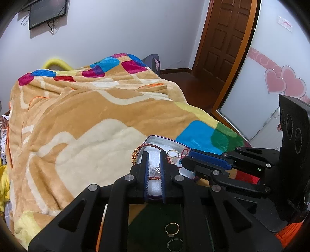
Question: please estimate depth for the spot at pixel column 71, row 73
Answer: approx. 470 mm

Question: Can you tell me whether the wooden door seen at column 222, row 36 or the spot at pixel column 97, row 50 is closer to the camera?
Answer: the spot at pixel column 97, row 50

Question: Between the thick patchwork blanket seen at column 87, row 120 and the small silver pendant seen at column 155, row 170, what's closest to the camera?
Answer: the small silver pendant

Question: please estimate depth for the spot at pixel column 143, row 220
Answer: approx. 120 mm

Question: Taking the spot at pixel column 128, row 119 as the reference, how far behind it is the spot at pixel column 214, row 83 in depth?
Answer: approx. 1410 mm

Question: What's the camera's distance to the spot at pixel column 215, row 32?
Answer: approx. 1209 mm

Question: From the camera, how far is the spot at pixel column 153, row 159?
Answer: approx. 164 mm

